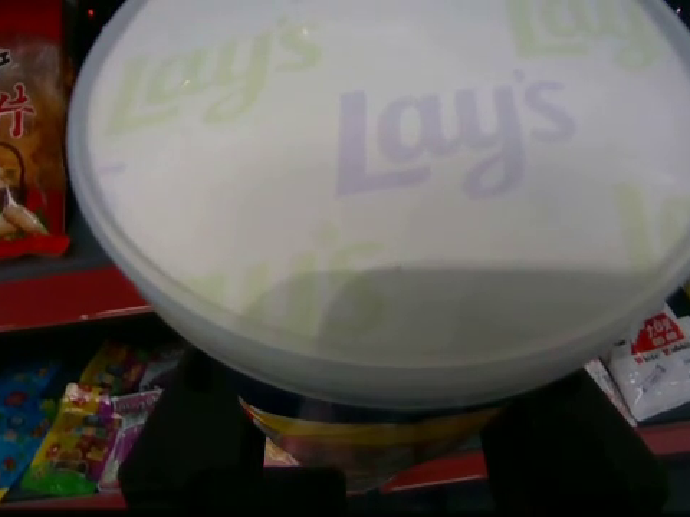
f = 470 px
Prompt: Need depth of the point at (2, 134) from the camera. No need to be exact.
Response: 38 centimeters

Prompt: What depth would a depth sensor at the camera report for the point at (52, 208)? No need to be exact.
Response: 38 centimeters

Prompt: What is the distance between the camera and the point at (42, 61)? No need to be exact.
Response: 42 centimeters

Prompt: What distance is the point at (17, 312) from the camera at? No need to be exact.
Response: 36 centimeters

Prompt: The point at (670, 332) closer than the point at (12, 128)?
Response: nope

Prompt: distance from camera to the point at (614, 359)? No need to be exact.
Response: 67 centimeters

Prompt: How long would a straight line from the point at (52, 208) to the point at (17, 312) be? No need to be exact.
Response: 9 centimeters

